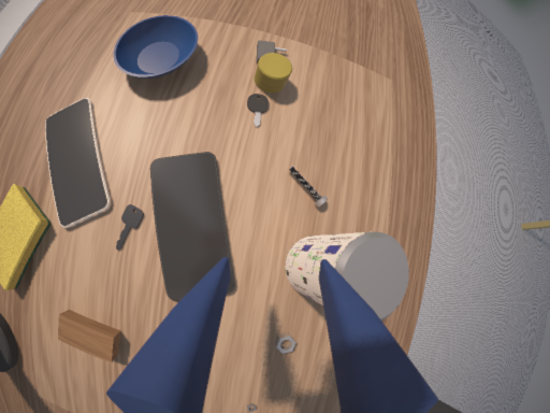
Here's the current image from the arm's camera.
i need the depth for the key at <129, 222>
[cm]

23.3 cm

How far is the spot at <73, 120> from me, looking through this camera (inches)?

8.8 in

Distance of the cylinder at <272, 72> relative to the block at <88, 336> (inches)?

13.6 in

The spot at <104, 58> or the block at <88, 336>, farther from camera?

the spot at <104, 58>

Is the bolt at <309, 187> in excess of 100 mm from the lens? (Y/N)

Y

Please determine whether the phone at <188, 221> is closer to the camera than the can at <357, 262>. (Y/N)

N

